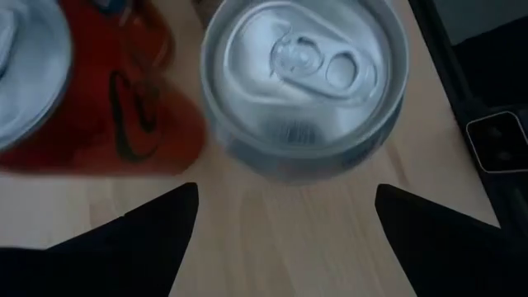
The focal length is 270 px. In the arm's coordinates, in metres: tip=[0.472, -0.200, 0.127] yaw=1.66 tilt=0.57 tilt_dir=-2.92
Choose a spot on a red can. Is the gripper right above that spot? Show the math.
Red can: pixel (124, 107)
Where the gripper would land: (290, 202)
Offset right in the picture ~ -0.058 m
Offset up in the picture ~ 0.032 m
Picture right, in the arm's axes = (cos(yaw), sin(yaw)) = (cos(1.66), sin(1.66)) = (-0.089, 0.996)
Picture up, in the arm's axes = (-sin(yaw), cos(yaw)) = (-0.996, -0.089)
Move = offset right * picture right + offset up * picture up = -0.058 * (-0.089, 0.996) + 0.032 * (-0.996, -0.089) = (-0.027, -0.061) m
Goal = tip + move = (0.472, -0.200) + (-0.027, -0.061) = (0.445, -0.261) m
Distance to move = sqrt((-0.027)**2 + (-0.061)**2) = 0.067 m
Lined up (within 0.02 m)? 0.067 >= 0.02, so no
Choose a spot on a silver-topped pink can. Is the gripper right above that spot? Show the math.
Silver-topped pink can: pixel (304, 74)
Where the gripper would land: (290, 202)
Offset right in the picture ~ 0.006 m
Offset up in the picture ~ 0.034 m
Picture right, in the arm's axes = (cos(yaw), sin(yaw)) = (cos(1.66), sin(1.66)) = (-0.089, 0.996)
Picture up, in the arm's axes = (-sin(yaw), cos(yaw)) = (-0.996, -0.089)
Move = offset right * picture right + offset up * picture up = 0.006 * (-0.089, 0.996) + 0.034 * (-0.996, -0.089) = (-0.034, 0.003) m
Goal = tip + move = (0.472, -0.200) + (-0.034, 0.003) = (0.438, -0.197) m
Distance to move = sqrt((-0.034)**2 + 0.003**2) = 0.034 m
Lined up (within 0.02 m)? 0.034 >= 0.02, so no
